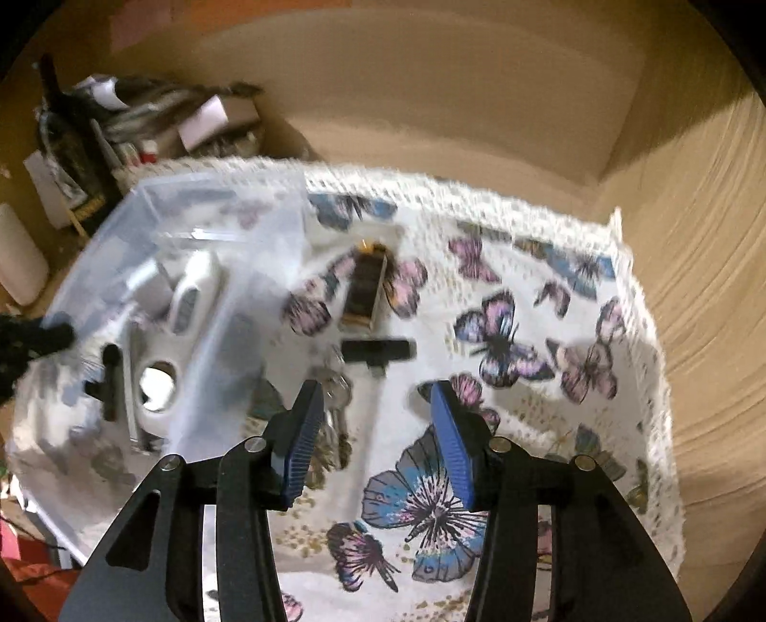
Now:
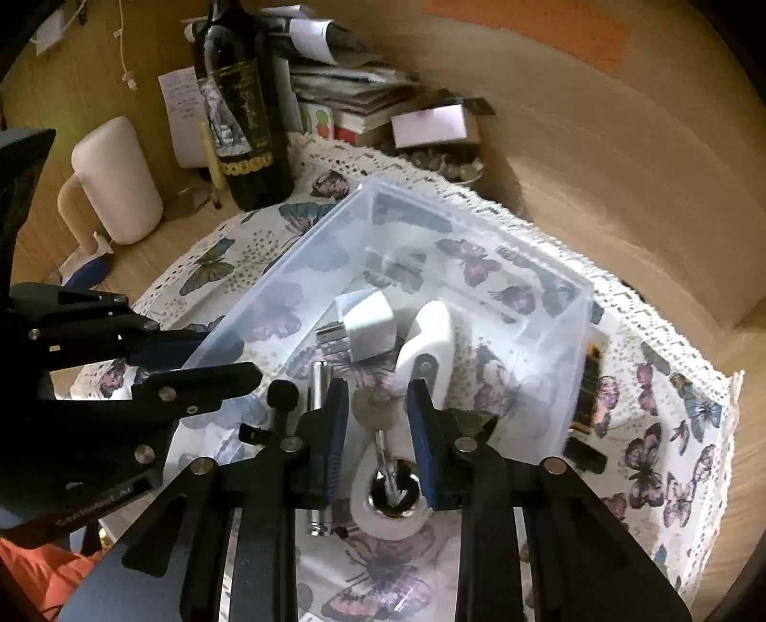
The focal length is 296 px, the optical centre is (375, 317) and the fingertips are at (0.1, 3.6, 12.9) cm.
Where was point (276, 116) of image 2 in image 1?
[102, 163]
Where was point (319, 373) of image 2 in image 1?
[127, 333]
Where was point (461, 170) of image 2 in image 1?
[235, 145]
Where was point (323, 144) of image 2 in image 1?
[136, 171]
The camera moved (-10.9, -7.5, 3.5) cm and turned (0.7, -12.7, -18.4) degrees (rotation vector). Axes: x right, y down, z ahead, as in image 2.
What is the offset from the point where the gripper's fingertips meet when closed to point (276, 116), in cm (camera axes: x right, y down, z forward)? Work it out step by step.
Same point in image 1: (102, 163)
Lens distortion: too large to triangulate
Estimated depth: about 22.4 cm
Right of the camera: about -9.5 cm
Down from the camera: about -19.2 cm
From the fingertips = (right, down, depth) - fingertips = (-9.5, -19.2, 22.4) - (0.1, 3.6, 12.9) = (-9.6, -22.8, 9.5) cm
Would closing now pinch that exact spot? no
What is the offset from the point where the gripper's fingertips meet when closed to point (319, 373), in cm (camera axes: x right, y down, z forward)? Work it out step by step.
Same point in image 1: (127, 333)
Lens distortion: too large to triangulate
Estimated depth: about 17.5 cm
Right of the camera = (x - centre x) * depth / focal length = (319 - 375) * 17.5 / 296 = -3.3 cm
Down from the camera = (y - centre y) * depth / focal length = (373 - 317) * 17.5 / 296 = 3.3 cm
From the fingertips = (right, down, depth) - fingertips = (-3.3, 3.3, 17.5) - (0.1, 3.6, 12.9) = (-3.4, -0.3, 4.6) cm
Would closing now pinch that exact spot? no
